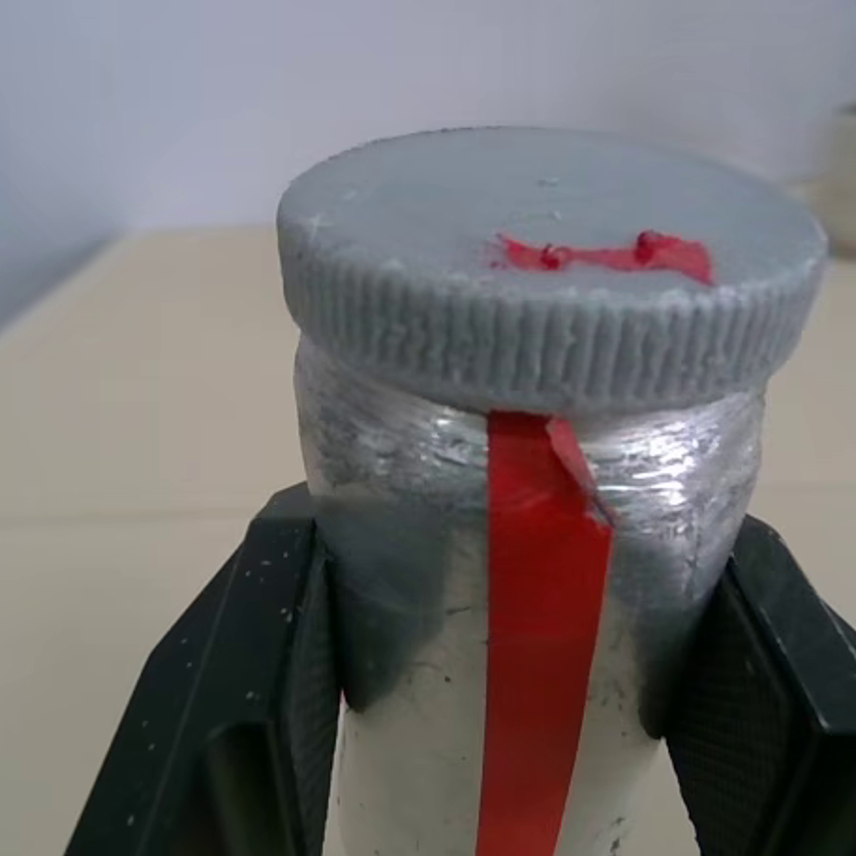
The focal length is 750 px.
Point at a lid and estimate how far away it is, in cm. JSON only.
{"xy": [552, 263], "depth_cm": 5.8}
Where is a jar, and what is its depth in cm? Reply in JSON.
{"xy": [526, 622], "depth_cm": 6.3}
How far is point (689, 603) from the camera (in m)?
0.067
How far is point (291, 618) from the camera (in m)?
0.065
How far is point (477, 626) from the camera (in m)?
0.064
